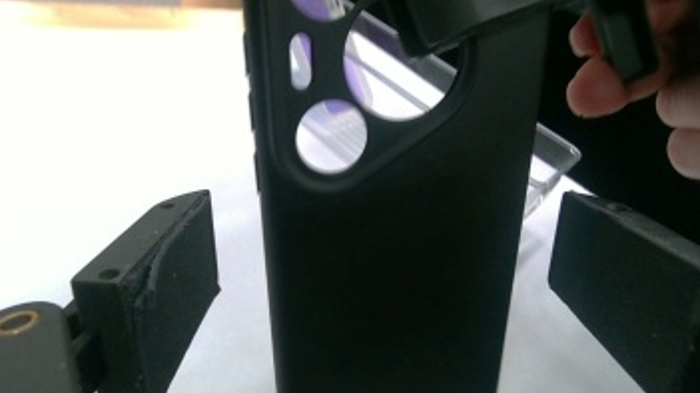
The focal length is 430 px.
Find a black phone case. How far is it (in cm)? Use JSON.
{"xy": [389, 234], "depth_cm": 11.6}
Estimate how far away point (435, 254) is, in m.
0.121
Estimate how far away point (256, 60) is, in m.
0.098
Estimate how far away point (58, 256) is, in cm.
19.6
